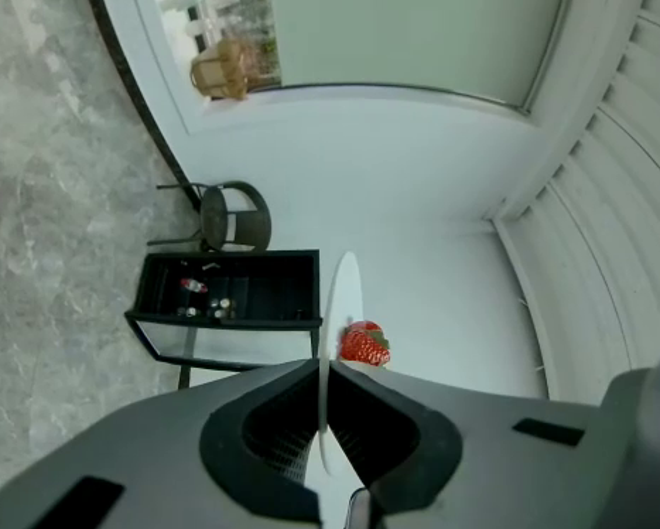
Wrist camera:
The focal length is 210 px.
The z-distance from the camera to pixel column 457, row 276 is 165.7 centimetres.
The distance separating pixel column 314, row 275 and pixel column 457, row 276 is roughly 131.0 centimetres.
The z-distance from the camera to pixel column 335, row 84 is 103.3 centimetres.
Looking through the camera, pixel column 314, row 275 is about 102.6 centimetres away.
